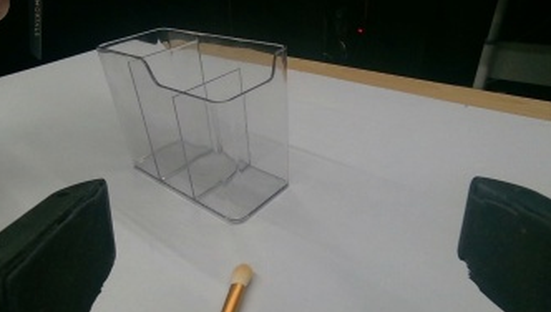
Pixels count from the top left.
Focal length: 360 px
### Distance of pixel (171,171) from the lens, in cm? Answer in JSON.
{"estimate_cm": 25.6}

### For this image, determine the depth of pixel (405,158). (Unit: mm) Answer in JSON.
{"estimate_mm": 298}

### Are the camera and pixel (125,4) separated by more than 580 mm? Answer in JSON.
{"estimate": true}

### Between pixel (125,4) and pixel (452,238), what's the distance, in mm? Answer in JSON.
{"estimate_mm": 954}

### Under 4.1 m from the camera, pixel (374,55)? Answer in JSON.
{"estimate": true}

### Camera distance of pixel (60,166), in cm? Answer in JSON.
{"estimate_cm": 30.5}

